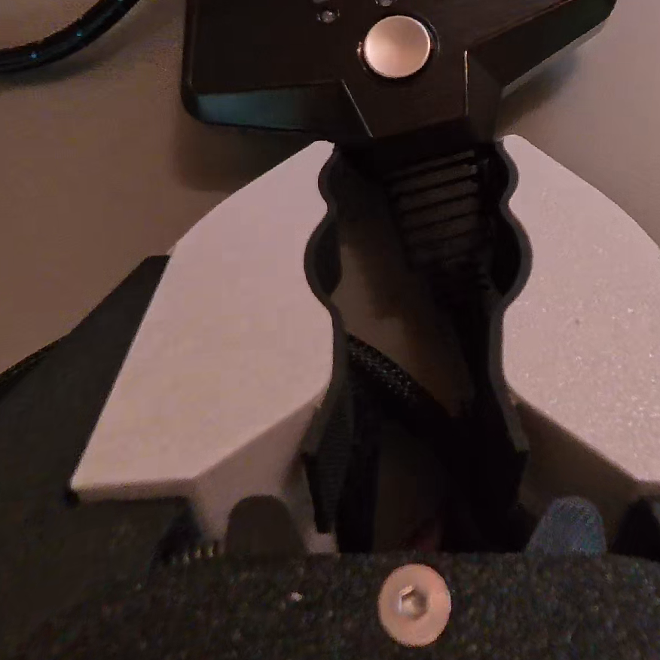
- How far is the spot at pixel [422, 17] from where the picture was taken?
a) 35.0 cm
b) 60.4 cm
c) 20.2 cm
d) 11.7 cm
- d
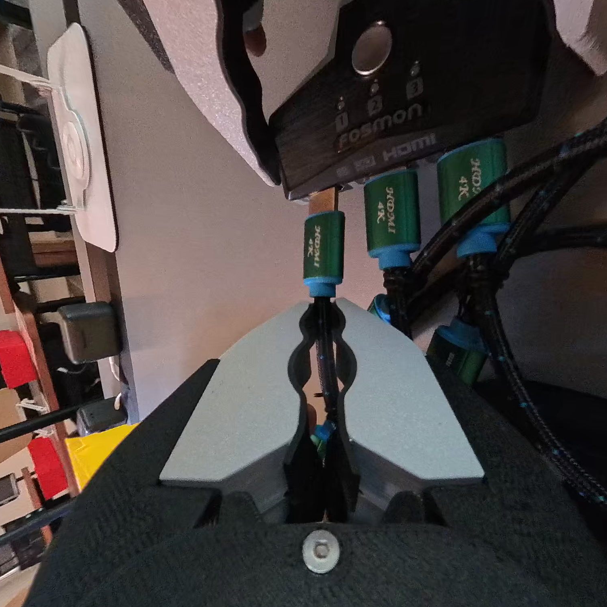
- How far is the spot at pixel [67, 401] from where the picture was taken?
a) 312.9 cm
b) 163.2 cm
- b
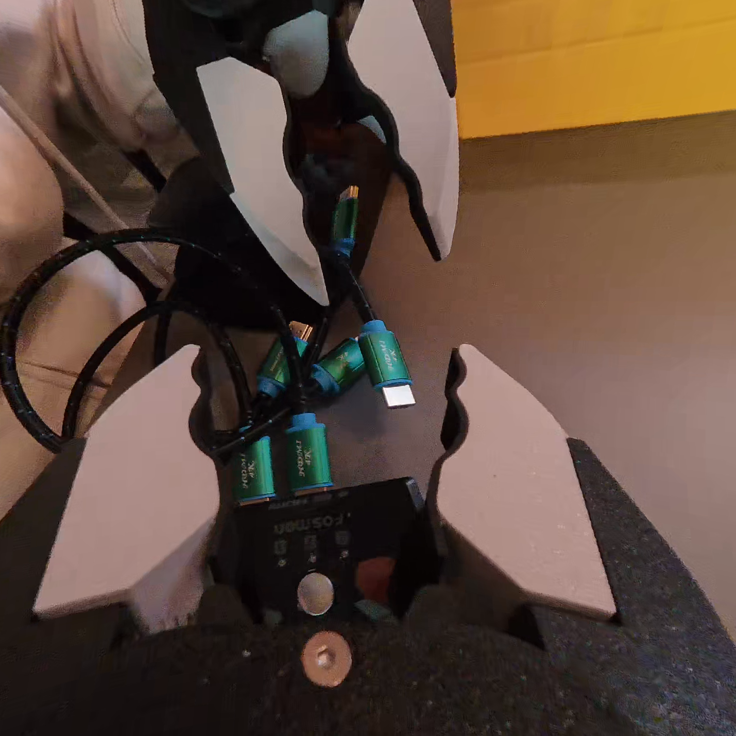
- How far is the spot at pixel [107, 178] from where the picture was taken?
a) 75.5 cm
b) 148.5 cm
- b
